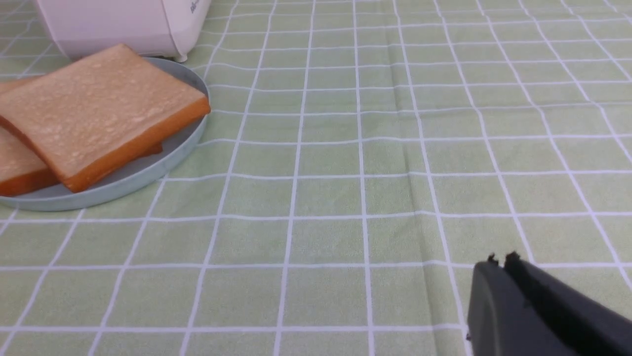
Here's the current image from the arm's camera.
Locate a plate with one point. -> (147, 170)
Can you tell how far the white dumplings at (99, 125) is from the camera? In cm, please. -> No white dumplings in this image.
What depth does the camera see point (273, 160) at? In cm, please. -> 33.9
